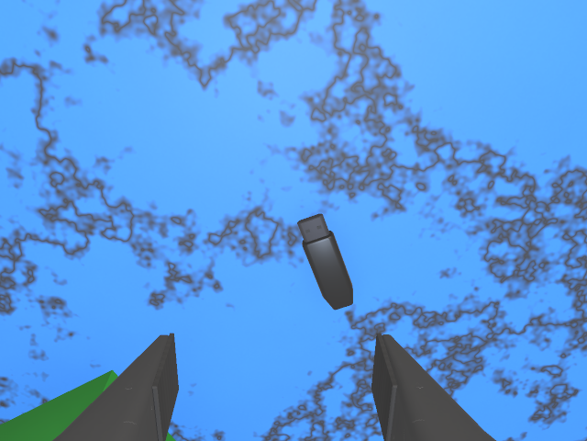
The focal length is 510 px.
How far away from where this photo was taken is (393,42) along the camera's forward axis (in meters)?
0.137

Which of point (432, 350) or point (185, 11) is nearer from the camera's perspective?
point (185, 11)

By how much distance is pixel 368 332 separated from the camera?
17.6 cm

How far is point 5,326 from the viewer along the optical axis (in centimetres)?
17.1

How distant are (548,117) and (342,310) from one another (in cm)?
8.7

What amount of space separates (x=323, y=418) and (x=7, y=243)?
12.5cm

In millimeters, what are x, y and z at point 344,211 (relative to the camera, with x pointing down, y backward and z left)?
(-3, -157, -16)

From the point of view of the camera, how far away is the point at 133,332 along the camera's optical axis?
174 mm

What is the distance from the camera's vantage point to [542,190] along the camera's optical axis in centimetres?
15.6

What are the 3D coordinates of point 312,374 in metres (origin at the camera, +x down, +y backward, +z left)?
(0.055, -0.183, -0.007)

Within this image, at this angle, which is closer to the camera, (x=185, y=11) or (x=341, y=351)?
(x=185, y=11)

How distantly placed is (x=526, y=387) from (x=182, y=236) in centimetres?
13.6

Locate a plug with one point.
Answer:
(326, 262)

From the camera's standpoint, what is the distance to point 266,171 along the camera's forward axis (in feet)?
0.496

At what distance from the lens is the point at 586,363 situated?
18.4cm

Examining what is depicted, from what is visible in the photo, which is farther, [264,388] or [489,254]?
[264,388]

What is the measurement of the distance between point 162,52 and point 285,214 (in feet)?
0.190

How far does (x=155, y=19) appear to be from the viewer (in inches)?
5.26
